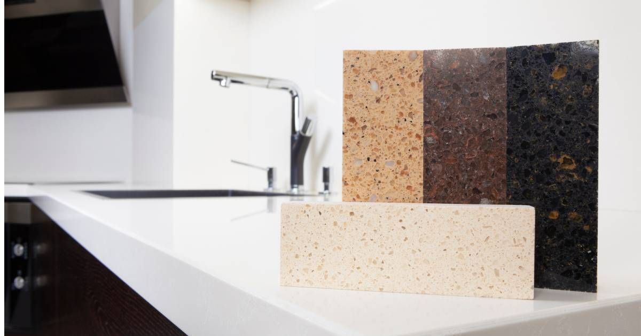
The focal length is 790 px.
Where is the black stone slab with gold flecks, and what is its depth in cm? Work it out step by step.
Location: (556, 157)
Endpoints: (548, 45), (566, 288)
Apparent size = sqrt((566 - 548)**2 + (288 - 45)**2) = 244 px
Actual size ~ 24.3 cm
Depth = focal length * actual size / apparent size = 790 * 24.3 / 244 = 78.7 cm
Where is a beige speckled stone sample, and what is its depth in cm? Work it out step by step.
Location: (409, 248)
Endpoints: (282, 242), (532, 252)
Apparent size = sqrt((532 - 282)**2 + (252 - 242)**2) = 250 px
Actual size ~ 24.6 cm
Depth = focal length * actual size / apparent size = 790 * 24.6 / 250 = 77.7 cm
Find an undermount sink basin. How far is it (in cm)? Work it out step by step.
Location: (182, 192)
Endpoints: (84, 191), (299, 195)
Apparent size = sqrt((299 - 84)**2 + (195 - 191)**2) = 215 px
Actual size ~ 56.5 cm
Depth = focal length * actual size / apparent size = 790 * 56.5 / 215 = 207.6 cm
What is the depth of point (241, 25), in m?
2.510
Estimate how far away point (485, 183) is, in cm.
80.6
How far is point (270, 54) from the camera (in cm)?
239.6
